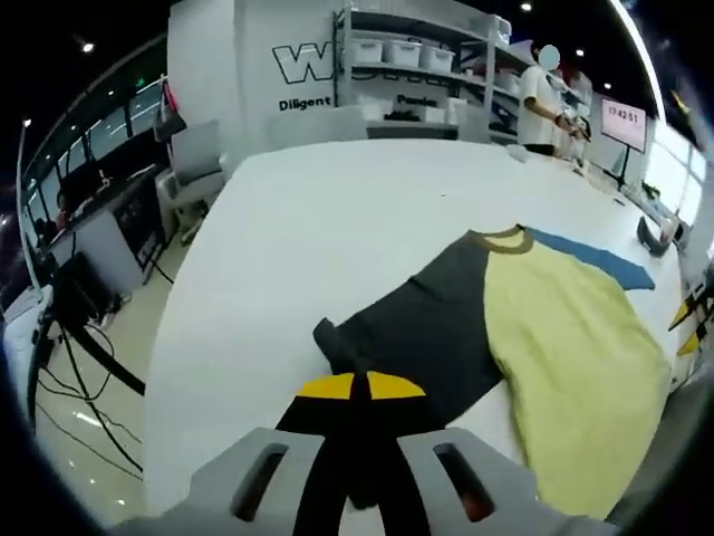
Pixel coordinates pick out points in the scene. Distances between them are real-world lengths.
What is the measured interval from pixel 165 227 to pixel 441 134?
3055 millimetres

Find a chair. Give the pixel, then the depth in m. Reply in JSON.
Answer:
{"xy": [190, 151], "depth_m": 1.452}

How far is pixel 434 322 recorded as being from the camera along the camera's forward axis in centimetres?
21.9

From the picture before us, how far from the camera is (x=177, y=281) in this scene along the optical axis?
0.268m

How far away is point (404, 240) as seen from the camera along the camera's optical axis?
1.065 feet

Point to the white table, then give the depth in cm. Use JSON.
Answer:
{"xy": [335, 212], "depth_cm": 39.0}

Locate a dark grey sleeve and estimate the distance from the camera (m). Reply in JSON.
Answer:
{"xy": [430, 324], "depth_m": 0.218}

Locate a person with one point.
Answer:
(541, 101)

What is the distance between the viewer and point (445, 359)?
0.188 meters

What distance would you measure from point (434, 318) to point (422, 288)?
42 millimetres

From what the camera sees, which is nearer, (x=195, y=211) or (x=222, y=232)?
(x=222, y=232)

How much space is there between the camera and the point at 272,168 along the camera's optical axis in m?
0.627

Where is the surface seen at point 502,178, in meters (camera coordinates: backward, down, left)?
(-0.569, -0.261, -0.411)

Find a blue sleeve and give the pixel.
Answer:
(591, 259)

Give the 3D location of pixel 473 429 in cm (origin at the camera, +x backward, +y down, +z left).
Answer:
(-13.9, 12.8, -8.8)

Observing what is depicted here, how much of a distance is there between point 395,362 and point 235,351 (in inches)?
5.96

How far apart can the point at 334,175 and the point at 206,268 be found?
364 millimetres

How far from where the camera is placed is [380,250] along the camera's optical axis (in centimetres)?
30.9

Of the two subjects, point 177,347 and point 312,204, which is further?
point 312,204

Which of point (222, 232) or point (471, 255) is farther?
point (222, 232)

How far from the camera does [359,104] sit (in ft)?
5.935

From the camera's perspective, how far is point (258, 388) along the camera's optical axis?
170 mm
